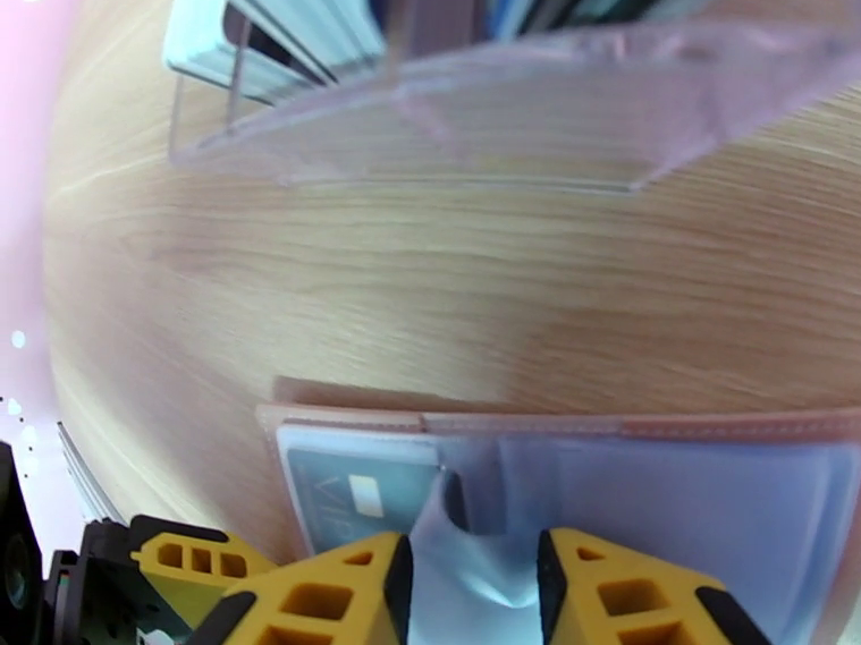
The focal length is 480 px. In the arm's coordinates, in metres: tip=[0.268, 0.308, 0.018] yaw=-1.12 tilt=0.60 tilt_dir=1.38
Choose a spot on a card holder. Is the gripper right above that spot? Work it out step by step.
Card holder: at (817, 470)
Spot straight below the gripper: (497, 531)
Offset right in the picture ≈ 0.064 m
Offset up in the picture ≈ 0.022 m
Picture right, in the arm's axes = (cos(yaw), sin(yaw)) = (cos(-1.12), sin(-1.12)) = (0.436, -0.900)
Picture up, in the arm's axes = (-sin(yaw), cos(yaw)) = (0.900, 0.436)
Move = offset right × picture right + offset up × picture up = 0.064 × (0.436, -0.900) + 0.022 × (0.900, 0.436) = (0.048, -0.048) m
Goal = tip + move = (0.268, 0.308) + (0.048, -0.048) = (0.316, 0.260) m
Length of the move = √(0.048² + (-0.048)²) = 0.068 m
Lined up (within 0.02 m)? 0.068 ≥ 0.02, so no
